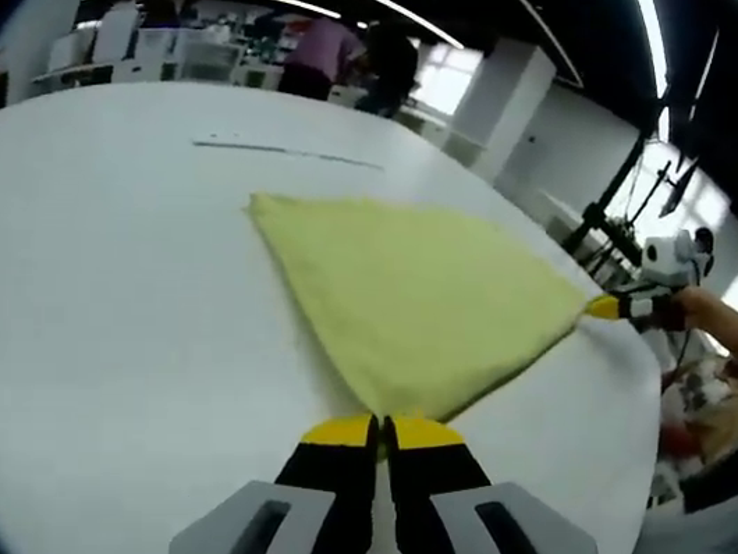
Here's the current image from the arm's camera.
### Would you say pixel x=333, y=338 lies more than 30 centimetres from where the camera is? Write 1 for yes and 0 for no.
0

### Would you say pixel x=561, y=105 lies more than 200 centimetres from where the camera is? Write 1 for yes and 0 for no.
1

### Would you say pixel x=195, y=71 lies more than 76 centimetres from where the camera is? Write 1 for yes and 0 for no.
1

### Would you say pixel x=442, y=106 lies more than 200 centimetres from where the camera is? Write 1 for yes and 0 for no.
1

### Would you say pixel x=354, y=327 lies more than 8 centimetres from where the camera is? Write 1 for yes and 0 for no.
1

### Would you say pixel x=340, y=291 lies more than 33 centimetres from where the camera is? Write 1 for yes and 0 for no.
0

